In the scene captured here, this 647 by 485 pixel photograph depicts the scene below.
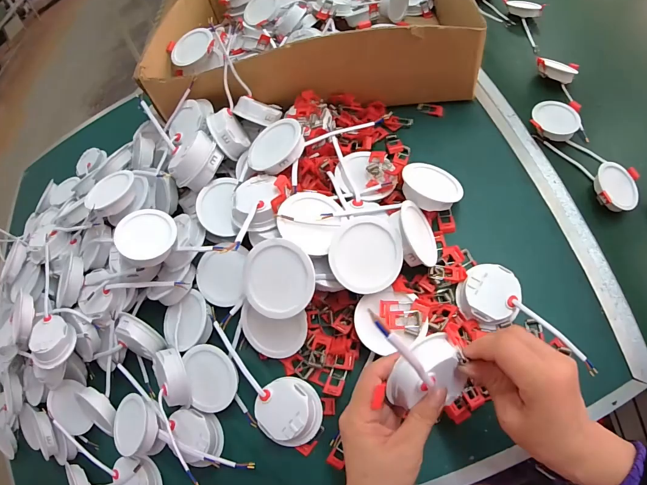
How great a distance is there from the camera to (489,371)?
0.237 meters

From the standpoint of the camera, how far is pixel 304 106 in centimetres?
46.1

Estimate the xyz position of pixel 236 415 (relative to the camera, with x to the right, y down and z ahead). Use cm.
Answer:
(-10.2, 18.5, 37.1)

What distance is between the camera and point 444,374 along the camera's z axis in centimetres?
25.2

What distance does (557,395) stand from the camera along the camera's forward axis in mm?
186

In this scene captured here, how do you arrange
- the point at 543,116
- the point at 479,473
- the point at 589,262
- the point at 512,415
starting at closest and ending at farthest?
the point at 512,415, the point at 479,473, the point at 589,262, the point at 543,116

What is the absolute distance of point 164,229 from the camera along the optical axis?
381 millimetres

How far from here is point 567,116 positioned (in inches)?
16.73

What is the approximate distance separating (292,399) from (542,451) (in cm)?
23.0

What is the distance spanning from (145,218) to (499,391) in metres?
0.377

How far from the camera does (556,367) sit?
7.57 inches

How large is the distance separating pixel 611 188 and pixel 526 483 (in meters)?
0.387

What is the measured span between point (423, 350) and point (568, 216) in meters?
0.294

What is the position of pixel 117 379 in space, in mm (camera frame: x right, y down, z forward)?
(-256, 157, 380)

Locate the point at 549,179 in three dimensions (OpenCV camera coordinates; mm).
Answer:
(288, -85, 417)

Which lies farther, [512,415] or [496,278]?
[496,278]

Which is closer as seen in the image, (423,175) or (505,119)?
(423,175)

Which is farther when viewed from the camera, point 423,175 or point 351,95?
point 351,95

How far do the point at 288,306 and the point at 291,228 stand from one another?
0.077m

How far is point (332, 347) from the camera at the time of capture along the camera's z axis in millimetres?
372

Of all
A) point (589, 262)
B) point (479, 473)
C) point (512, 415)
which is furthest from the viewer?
point (589, 262)

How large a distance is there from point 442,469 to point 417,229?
0.819ft

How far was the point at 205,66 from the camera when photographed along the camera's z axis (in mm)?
520
